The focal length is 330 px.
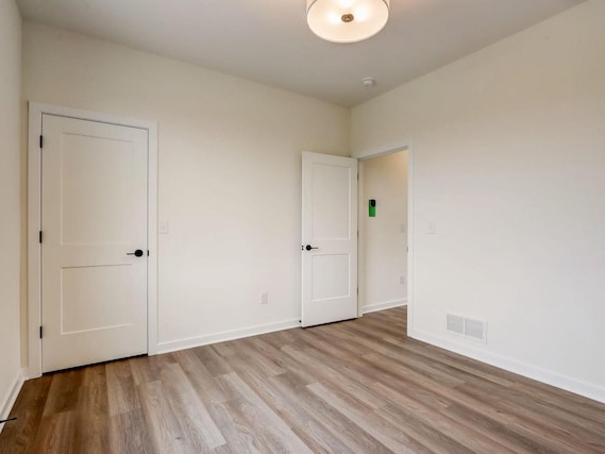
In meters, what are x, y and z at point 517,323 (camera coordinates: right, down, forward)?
(1.73, 0.78, 2.61)

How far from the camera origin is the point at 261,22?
254 centimetres

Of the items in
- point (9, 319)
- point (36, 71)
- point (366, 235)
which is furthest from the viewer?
point (366, 235)

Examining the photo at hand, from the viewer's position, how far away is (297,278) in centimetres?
388

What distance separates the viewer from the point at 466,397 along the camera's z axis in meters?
2.23

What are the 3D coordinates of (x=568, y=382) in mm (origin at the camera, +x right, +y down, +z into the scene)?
(1899, 1108, 2304)

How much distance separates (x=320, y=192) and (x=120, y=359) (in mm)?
2593

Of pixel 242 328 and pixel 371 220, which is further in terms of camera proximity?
pixel 371 220

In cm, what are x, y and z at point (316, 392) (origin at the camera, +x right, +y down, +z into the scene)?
(10, 116, 230)

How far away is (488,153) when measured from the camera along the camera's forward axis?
2813 mm

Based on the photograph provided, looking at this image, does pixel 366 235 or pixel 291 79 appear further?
pixel 366 235

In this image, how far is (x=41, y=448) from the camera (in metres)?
1.74

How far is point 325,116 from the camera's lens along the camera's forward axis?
163 inches

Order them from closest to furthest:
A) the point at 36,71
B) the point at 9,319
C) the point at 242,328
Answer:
the point at 9,319, the point at 36,71, the point at 242,328

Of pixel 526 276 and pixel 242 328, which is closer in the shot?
pixel 526 276

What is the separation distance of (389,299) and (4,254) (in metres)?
4.12

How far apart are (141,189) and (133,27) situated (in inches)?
50.8

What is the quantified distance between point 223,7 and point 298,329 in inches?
123

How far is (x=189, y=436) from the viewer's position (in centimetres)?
184

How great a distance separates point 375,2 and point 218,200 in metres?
2.20

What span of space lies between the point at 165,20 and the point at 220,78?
0.88 m

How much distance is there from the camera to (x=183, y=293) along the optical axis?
3.17 meters

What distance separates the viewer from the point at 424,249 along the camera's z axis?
3350 millimetres
